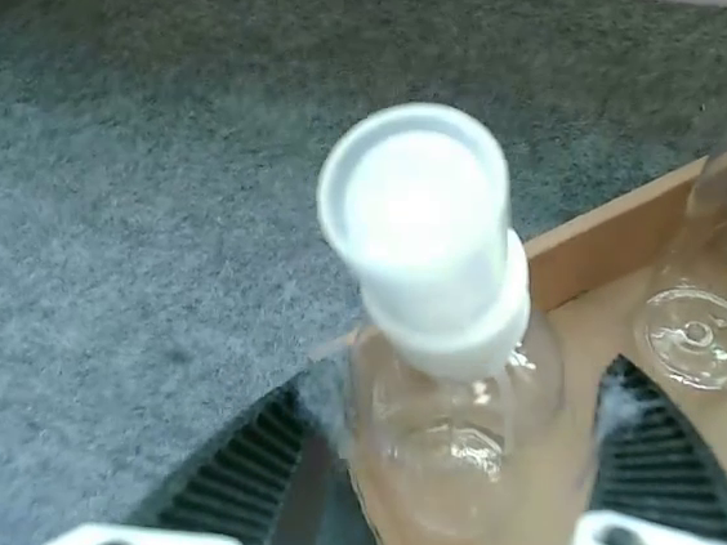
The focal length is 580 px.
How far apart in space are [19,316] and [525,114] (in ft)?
0.768

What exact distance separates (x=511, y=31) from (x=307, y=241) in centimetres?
15.6

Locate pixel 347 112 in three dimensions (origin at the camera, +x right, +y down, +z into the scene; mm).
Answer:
(-8, -77, 282)

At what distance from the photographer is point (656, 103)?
25.5 cm

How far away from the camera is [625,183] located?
23.3cm

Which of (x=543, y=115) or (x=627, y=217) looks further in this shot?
(x=543, y=115)

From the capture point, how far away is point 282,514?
9.2cm

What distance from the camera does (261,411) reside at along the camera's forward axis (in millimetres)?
110

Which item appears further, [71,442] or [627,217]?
[71,442]

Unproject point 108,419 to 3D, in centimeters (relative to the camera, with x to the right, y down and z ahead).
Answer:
(-9.2, 5.3, 21.1)

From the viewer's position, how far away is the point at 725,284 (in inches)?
7.88

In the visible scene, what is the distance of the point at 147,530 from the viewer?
7.9 cm

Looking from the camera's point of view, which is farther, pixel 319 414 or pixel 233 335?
pixel 233 335

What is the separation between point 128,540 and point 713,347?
0.604 ft

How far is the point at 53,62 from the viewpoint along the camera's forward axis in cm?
34.4

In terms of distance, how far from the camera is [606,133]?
0.818 ft

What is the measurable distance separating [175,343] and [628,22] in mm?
259

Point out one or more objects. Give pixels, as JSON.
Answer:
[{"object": "capped bottle", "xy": [451, 425]}]
